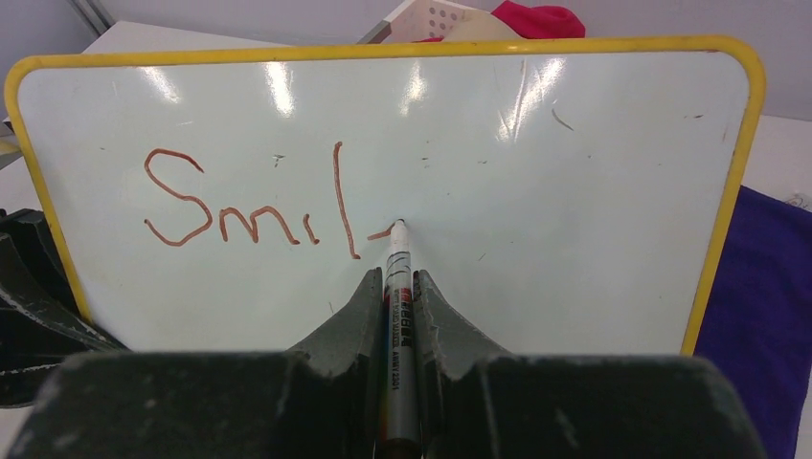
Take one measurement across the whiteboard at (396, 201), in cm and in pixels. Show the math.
Real size ≈ 35.4 cm
Edge pixels: (45, 209), (734, 194)
Size in the image = √((734 - 45)² + (209 - 194)²) = 689 px
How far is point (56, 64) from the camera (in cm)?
20.0
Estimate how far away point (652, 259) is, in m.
0.204
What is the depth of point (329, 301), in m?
0.228
